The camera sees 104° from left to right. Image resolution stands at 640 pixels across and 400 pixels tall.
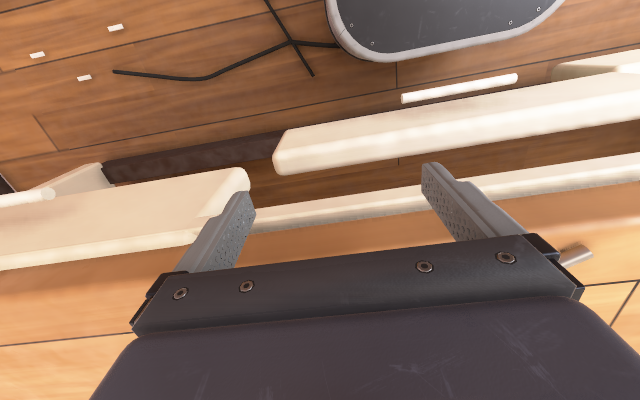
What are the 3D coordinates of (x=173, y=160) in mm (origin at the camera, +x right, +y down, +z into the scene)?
(-472, -127, 807)

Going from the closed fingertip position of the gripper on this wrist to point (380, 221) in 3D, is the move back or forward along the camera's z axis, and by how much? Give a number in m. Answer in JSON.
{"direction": "forward", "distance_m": 0.047}

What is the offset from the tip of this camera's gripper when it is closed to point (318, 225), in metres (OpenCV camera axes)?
(-0.010, 0.029, 0.059)

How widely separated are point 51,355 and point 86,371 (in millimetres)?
37

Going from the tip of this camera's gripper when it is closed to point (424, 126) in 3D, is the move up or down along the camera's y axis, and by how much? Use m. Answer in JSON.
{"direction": "up", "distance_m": 0.106}

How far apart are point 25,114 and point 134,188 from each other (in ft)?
2.943

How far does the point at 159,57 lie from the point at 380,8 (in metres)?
0.657

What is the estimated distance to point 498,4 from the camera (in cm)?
47.9

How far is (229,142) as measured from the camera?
0.821 m

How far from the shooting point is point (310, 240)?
205mm

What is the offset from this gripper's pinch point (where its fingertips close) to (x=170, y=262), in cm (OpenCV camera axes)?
(-13.6, 5.9, 5.0)

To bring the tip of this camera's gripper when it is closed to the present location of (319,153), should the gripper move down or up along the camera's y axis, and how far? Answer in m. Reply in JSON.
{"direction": "up", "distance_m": 0.067}

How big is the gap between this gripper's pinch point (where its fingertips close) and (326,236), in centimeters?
5.6

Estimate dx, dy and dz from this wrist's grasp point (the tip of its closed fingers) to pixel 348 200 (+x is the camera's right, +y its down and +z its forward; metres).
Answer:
(0.017, 0.007, 0.067)

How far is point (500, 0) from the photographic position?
1.563 ft

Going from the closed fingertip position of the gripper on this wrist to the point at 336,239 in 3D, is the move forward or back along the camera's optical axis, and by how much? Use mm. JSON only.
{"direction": "forward", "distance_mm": 37}

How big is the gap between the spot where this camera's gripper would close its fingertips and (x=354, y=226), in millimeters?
59

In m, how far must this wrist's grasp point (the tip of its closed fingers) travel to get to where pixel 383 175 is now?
0.807

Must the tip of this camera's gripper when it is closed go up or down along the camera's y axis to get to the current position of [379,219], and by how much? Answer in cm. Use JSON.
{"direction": "down", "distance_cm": 2.3}

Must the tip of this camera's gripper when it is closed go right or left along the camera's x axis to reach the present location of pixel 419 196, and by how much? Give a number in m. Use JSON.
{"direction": "right", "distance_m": 0.077}
